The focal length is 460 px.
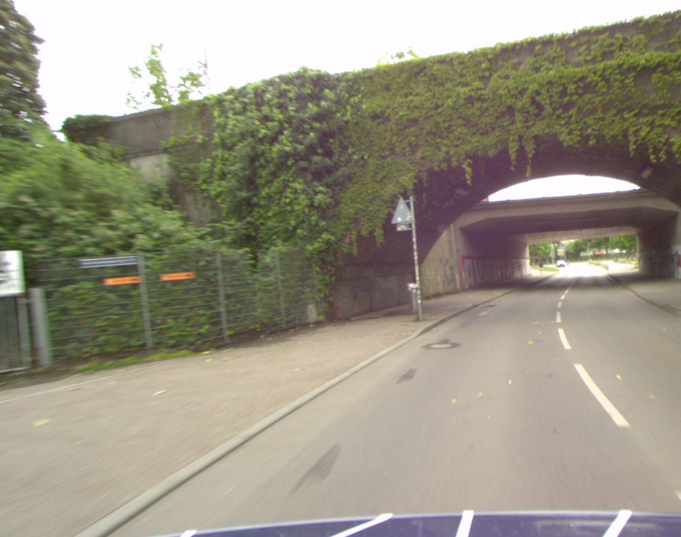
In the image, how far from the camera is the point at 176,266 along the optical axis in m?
11.5

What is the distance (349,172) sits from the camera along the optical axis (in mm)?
15419

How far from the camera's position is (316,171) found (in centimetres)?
1522

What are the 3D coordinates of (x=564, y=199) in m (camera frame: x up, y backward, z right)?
(4.41, -26.62, 13.98)

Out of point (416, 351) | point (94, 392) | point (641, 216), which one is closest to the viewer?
point (94, 392)

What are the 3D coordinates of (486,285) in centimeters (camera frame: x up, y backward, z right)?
(-135, -3636, 1204)

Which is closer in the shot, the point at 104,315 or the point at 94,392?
the point at 94,392

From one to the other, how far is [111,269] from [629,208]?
2671 centimetres

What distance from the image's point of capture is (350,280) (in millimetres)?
17210

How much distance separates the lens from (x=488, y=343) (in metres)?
10.4

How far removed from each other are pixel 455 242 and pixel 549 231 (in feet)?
51.5

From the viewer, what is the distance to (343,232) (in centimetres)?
1562

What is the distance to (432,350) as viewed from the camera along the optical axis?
10059 millimetres

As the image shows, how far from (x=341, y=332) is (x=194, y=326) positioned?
388cm

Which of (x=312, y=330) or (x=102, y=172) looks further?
(x=312, y=330)

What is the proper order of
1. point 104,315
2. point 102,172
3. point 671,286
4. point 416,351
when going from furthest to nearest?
point 671,286 → point 102,172 → point 104,315 → point 416,351

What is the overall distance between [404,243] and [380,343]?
878 cm

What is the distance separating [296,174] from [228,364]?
7.08m

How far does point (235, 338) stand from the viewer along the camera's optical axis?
12312 mm

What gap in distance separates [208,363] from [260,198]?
23.3 ft

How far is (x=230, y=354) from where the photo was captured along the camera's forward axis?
457 inches

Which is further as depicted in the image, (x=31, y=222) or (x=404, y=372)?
(x=31, y=222)

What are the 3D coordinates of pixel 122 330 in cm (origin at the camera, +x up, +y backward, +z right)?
(-133, -1138, -427)
